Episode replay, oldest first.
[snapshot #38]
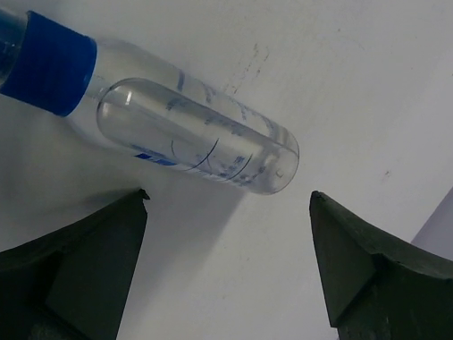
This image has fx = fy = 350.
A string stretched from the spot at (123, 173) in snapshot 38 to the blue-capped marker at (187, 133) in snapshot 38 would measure 3.9 centimeters.
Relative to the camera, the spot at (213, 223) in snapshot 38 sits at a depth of 18.7 centimeters.
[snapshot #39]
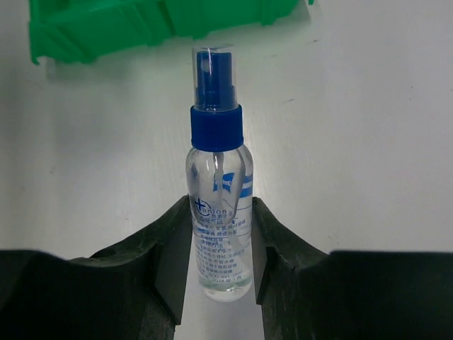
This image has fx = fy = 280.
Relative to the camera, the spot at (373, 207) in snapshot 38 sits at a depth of 27.8 centimeters.
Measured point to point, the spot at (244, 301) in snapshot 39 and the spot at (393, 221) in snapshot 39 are 18.0 centimeters apart.
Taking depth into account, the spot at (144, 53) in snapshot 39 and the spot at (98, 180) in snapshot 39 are 17.4 centimeters apart.
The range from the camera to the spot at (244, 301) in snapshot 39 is 28.8 centimeters.
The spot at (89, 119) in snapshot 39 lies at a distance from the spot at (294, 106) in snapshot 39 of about 25.5 centimeters.
